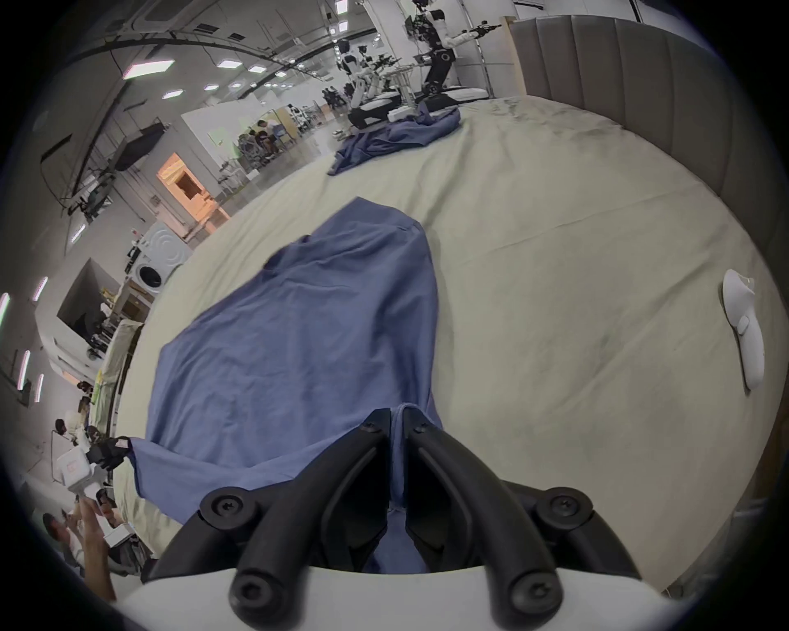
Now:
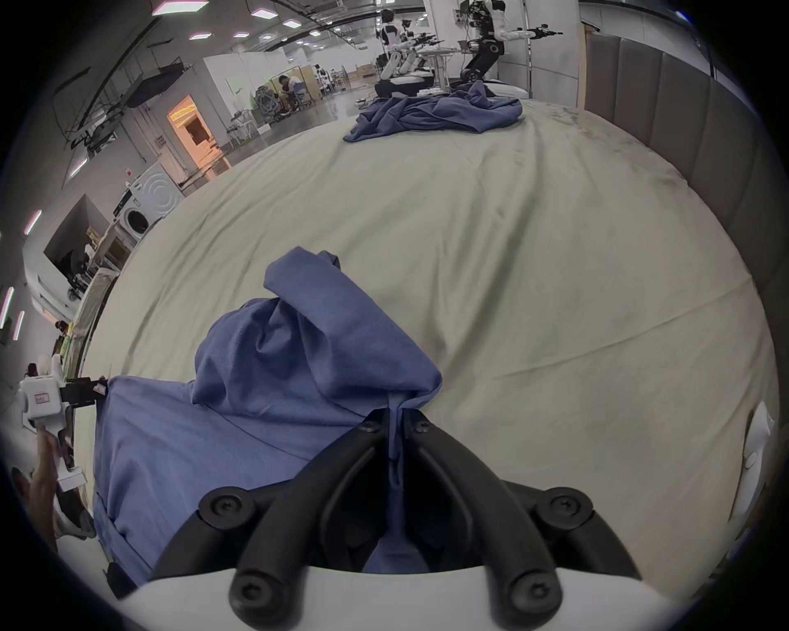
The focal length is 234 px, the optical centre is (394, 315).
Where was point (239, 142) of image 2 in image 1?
[231, 191]
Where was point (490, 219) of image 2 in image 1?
[423, 205]
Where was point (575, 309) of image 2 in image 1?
[476, 238]
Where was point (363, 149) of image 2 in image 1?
[343, 179]
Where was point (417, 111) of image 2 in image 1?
[377, 141]
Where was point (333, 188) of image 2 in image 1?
[324, 212]
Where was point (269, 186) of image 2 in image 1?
[277, 220]
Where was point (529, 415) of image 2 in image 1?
[446, 296]
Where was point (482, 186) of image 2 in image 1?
[420, 186]
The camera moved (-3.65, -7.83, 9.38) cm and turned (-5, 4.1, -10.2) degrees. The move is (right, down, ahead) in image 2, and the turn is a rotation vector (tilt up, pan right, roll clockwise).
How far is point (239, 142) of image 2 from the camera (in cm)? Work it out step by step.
Match in image 1: (231, 191)
Lens distortion: too large to triangulate
Estimated depth ≈ 388.2 cm
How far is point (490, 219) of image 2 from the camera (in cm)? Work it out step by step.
Match in image 1: (423, 205)
Lens distortion: too large to triangulate
Estimated depth ≈ 17.4 cm
